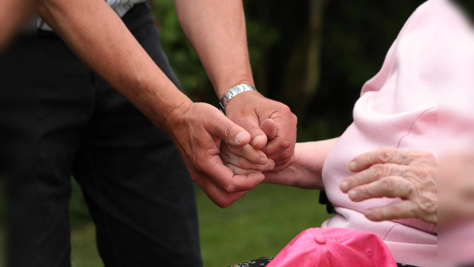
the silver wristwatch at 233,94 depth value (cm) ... 115.8
